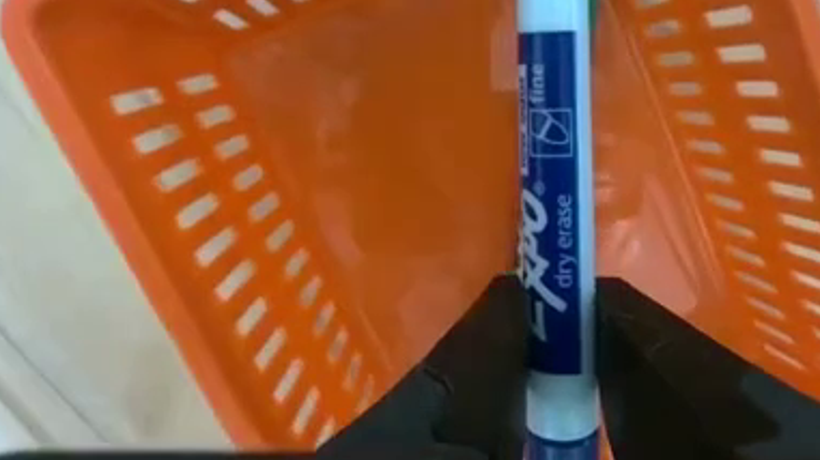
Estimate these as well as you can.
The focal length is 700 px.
**does the blue marker @ (547, 112) fall within 1 cm of gripper tips
Options: No | Yes**
No

**does the orange basket @ (211, 177) fall within 20 cm of gripper tips
Options: No | Yes**
Yes

